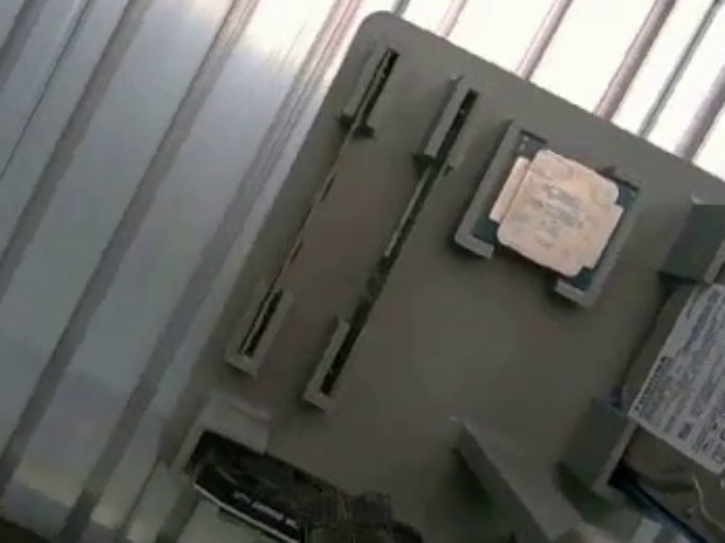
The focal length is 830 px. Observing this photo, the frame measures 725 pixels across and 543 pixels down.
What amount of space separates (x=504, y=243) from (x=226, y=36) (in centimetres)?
14.6

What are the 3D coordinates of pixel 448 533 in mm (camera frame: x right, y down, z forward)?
(37, 115, 366)

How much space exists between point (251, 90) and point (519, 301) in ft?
0.479

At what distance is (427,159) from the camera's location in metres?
0.349

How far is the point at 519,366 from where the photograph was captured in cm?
36.3

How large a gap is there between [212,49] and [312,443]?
17.5 cm

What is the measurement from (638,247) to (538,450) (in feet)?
0.320

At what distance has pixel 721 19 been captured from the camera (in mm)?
366

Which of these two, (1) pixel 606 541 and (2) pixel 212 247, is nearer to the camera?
(1) pixel 606 541

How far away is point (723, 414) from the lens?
28.6 cm

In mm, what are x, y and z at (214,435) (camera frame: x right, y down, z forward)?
(-58, 64, 320)

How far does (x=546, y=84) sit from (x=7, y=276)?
0.248 meters

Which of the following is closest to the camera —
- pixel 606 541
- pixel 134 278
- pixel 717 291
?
pixel 606 541

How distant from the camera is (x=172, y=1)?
34.3 cm

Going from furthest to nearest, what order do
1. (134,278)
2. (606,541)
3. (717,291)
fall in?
(134,278)
(717,291)
(606,541)

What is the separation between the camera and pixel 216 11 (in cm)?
34.5

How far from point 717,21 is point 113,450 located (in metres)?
0.323

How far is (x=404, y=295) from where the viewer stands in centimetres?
35.5

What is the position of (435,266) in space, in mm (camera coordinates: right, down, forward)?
(30, -2, 355)

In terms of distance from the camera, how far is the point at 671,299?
354 millimetres

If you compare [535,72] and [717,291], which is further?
[535,72]

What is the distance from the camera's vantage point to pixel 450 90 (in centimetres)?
34.0

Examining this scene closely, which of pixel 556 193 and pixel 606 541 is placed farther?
pixel 556 193
